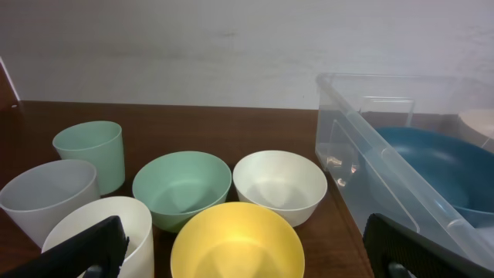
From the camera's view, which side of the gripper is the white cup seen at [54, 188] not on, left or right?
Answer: right
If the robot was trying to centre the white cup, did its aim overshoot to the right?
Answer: yes
